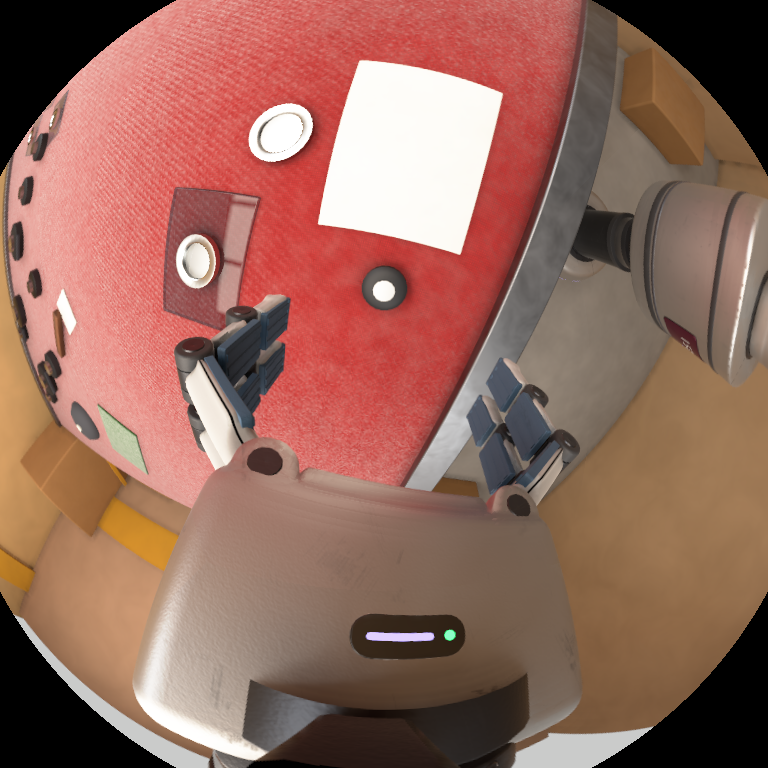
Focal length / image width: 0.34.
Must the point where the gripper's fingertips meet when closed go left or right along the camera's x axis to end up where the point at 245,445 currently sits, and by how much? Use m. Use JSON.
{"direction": "left", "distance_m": 0.033}

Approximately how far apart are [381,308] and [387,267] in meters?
0.065

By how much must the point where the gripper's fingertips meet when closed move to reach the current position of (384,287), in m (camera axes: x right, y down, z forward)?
(-0.002, -0.129, 0.219)

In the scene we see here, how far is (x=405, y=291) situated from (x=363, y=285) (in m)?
0.064

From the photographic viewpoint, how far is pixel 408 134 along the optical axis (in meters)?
0.251

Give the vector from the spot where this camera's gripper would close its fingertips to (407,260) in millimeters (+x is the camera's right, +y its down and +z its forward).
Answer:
(33, -175, 220)

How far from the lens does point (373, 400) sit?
520 millimetres

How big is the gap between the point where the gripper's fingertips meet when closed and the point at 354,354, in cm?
32.3

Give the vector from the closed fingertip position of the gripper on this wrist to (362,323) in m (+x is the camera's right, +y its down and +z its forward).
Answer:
(-0.039, -0.089, 0.282)

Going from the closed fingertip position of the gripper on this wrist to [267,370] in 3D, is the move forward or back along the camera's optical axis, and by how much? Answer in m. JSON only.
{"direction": "back", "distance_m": 0.025}

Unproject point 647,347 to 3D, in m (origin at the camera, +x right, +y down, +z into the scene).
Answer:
(1.818, -0.252, 1.151)

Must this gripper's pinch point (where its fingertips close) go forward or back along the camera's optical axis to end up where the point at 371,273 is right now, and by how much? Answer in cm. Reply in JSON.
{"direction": "forward", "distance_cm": 21.7}

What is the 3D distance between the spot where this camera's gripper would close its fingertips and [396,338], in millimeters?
303

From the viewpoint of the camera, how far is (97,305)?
1.281 feet

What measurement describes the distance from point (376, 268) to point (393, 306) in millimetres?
65

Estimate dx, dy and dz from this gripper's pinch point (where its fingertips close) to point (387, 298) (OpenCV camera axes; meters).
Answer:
(0.003, -0.115, 0.228)

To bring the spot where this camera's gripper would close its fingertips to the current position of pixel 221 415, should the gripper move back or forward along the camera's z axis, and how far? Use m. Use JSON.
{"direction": "back", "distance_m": 0.089}

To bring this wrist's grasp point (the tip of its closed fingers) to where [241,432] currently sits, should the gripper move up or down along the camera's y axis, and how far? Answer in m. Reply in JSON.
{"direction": "down", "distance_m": 0.025}

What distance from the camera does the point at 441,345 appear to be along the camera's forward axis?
1.465 feet

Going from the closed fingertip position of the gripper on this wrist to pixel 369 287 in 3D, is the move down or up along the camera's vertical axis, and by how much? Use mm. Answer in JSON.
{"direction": "up", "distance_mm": 132}
